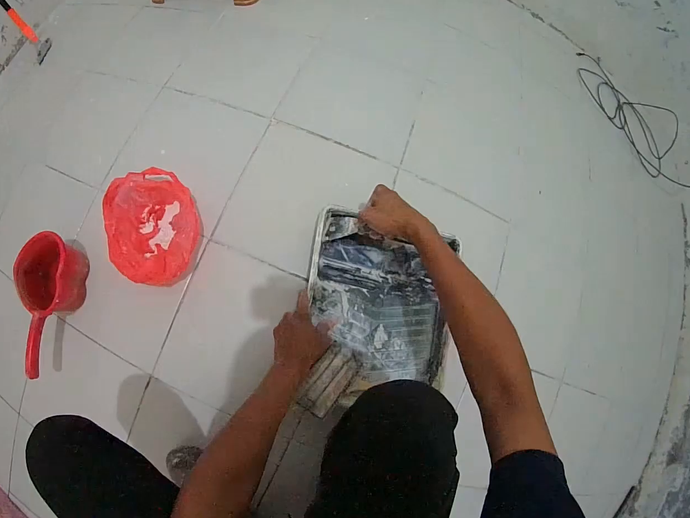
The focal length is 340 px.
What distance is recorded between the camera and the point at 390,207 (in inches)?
19.69

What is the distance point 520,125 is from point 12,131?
58.16 inches

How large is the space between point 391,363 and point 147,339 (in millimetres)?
471

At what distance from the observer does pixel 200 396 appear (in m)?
0.571

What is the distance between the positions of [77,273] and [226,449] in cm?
47.5

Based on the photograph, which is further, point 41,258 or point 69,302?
point 69,302

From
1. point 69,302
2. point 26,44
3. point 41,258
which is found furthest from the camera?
point 26,44

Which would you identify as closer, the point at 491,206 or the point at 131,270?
the point at 131,270

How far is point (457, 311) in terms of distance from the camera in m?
0.413

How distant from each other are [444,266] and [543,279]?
1.581ft

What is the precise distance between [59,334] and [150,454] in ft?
1.079

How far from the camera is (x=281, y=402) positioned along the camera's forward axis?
42.1cm

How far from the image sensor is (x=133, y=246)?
541mm

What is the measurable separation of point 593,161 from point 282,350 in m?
1.071

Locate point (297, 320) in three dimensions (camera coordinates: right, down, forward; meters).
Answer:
(-0.077, 0.101, 0.550)

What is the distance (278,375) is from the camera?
47.4 cm

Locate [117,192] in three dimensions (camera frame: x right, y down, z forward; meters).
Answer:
(-0.428, -0.127, 0.538)

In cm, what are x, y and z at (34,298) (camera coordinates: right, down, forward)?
(-56.1, 8.0, 43.0)

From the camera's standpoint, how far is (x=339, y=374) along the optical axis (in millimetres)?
546

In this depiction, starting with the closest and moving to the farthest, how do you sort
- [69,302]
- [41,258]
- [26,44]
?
[41,258], [69,302], [26,44]

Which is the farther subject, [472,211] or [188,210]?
[472,211]

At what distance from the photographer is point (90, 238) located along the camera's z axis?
1.909 ft

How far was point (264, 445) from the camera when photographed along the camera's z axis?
36.2 cm
